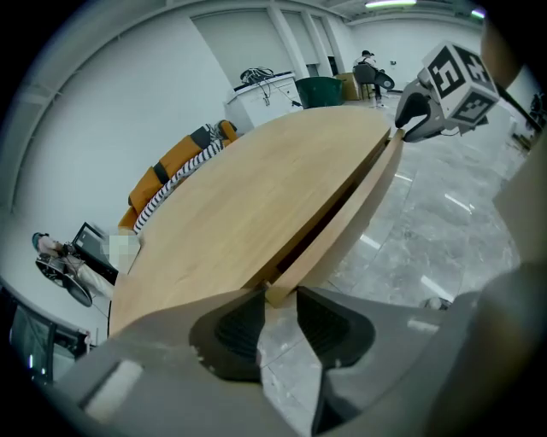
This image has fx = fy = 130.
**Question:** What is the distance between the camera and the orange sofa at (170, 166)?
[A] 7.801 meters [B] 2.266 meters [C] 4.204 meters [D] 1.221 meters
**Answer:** D

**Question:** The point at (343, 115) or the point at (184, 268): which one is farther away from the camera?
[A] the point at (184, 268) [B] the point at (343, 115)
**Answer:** B

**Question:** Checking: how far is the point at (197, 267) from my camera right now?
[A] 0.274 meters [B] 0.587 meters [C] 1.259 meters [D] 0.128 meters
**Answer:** D

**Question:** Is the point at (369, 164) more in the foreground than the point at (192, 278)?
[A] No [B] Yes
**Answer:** A

